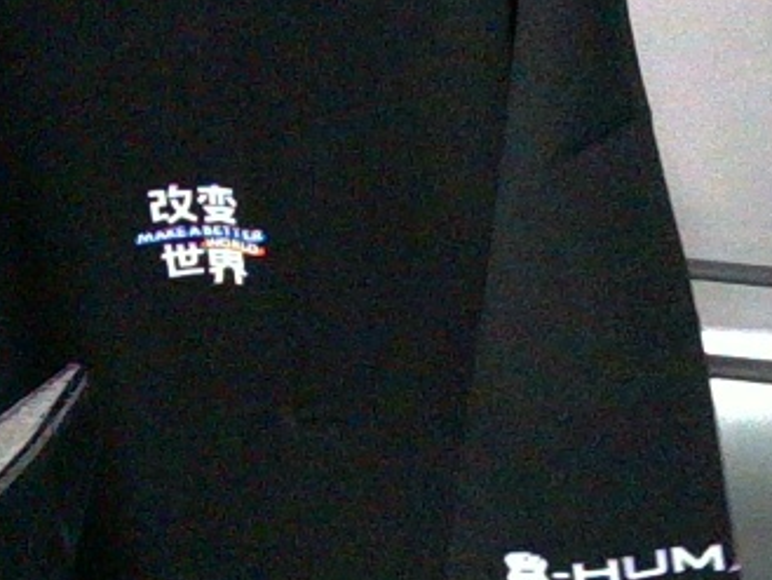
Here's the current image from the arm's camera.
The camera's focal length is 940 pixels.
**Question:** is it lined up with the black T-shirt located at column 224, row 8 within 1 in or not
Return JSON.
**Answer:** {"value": false}

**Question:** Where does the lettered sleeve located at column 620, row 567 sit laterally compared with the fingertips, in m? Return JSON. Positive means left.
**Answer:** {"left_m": -0.057}

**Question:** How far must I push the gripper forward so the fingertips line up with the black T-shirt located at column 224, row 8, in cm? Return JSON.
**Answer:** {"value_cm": 19.7}

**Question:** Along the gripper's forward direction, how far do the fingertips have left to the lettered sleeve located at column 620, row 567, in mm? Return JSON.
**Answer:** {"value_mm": 103}

